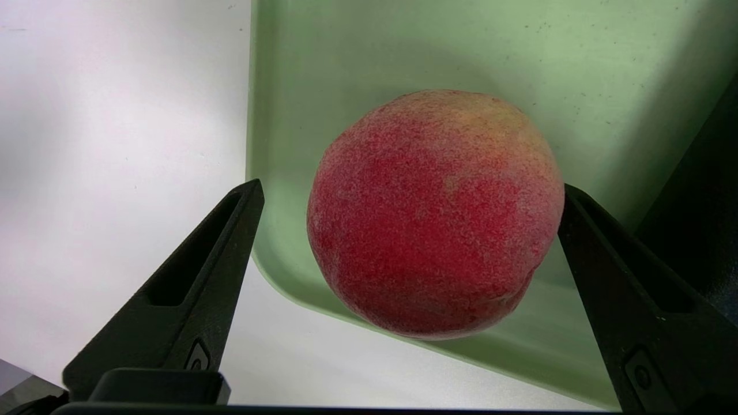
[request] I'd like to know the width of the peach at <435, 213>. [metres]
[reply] 0.058 m
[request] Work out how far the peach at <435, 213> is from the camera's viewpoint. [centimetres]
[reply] 7.9 cm
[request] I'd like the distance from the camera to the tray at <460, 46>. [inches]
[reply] 5.0 in
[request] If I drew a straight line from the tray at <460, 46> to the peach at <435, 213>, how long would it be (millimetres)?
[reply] 77 mm
